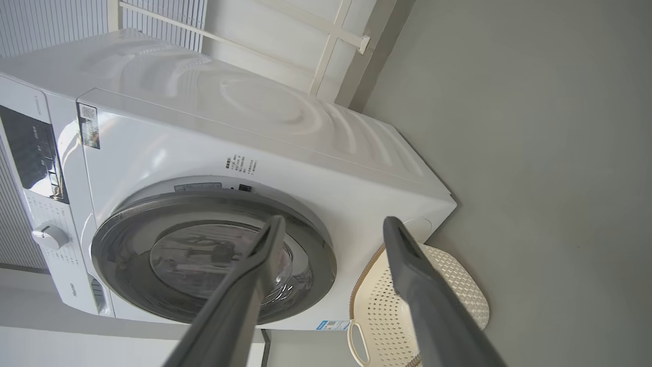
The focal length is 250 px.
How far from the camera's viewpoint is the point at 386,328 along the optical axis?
1.924 ft

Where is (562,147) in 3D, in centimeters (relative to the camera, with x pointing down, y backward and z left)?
(-5.7, -37.4, -37.5)

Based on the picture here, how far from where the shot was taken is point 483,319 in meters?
0.393

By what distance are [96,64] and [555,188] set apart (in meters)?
0.774

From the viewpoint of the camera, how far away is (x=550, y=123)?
0.396 meters

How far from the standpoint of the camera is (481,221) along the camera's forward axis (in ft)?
1.590

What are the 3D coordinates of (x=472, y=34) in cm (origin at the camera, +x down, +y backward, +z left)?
(-36.6, -59.6, -36.8)

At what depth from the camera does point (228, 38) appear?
3.278ft

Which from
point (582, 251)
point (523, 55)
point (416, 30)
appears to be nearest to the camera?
point (582, 251)

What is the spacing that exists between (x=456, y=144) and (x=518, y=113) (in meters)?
0.144

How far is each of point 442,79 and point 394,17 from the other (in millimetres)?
413

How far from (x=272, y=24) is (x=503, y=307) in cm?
115.1

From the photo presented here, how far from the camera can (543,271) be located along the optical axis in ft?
1.204

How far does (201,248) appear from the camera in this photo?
19.82 inches

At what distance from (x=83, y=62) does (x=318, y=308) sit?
73.2cm

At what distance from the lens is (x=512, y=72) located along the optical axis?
18.85 inches

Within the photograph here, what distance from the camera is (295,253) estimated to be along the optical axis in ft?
1.602

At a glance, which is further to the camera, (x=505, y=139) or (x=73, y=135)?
(x=505, y=139)

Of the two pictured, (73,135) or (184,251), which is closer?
(73,135)

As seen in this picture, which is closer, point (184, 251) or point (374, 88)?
point (184, 251)

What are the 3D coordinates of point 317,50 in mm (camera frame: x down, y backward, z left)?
(-575, -1070, 25)

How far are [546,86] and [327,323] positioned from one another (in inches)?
30.90

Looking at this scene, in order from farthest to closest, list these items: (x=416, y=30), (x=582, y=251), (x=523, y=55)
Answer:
(x=416, y=30) > (x=523, y=55) > (x=582, y=251)
